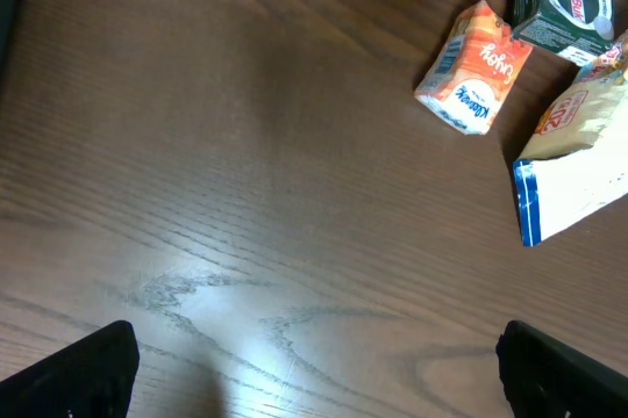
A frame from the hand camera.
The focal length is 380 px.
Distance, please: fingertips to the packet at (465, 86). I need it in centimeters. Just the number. 21
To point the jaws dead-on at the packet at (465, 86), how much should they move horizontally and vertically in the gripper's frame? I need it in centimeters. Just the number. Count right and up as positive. (10, 4)
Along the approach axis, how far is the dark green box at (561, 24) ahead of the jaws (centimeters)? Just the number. 19
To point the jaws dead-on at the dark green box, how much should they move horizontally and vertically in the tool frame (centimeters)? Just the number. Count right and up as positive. (16, 7)
